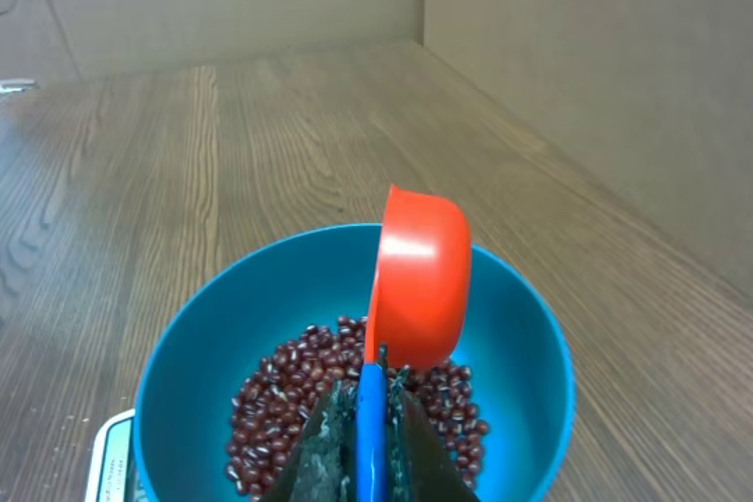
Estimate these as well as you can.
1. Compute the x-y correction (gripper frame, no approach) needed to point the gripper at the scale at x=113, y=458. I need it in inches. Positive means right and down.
[-5.7, 5.1]
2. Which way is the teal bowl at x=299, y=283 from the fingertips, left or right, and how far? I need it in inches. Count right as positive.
-1.9
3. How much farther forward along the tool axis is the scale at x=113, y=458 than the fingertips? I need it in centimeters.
9.9
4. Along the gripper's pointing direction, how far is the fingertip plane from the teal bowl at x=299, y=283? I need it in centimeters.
14.7
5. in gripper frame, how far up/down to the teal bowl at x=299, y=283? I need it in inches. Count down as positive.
2.0
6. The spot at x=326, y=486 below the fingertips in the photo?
yes
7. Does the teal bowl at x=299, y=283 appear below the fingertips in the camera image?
no
